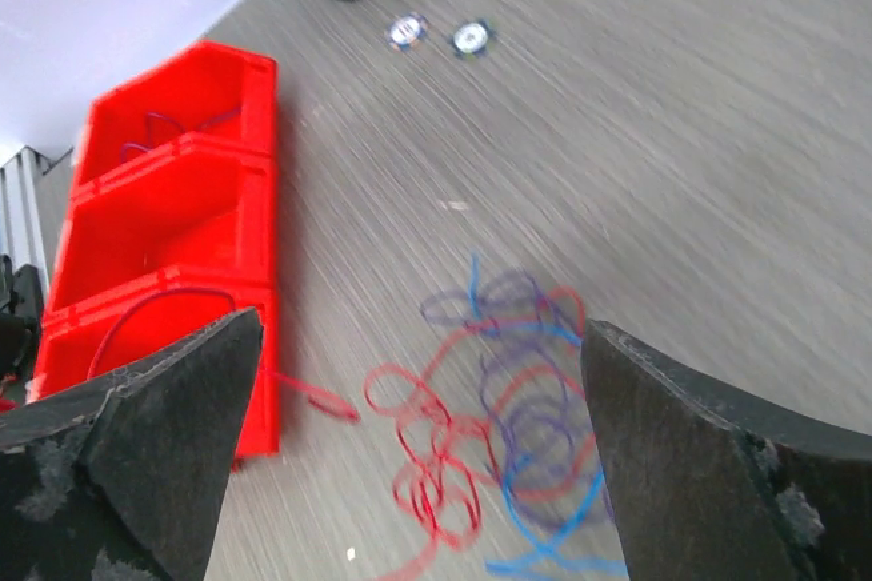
In the pointing direction, the distance still to close between the jaws and the bin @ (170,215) is 0.28 m.
The sideways correction needed to align the end effector with the bin is 0.23 m left.
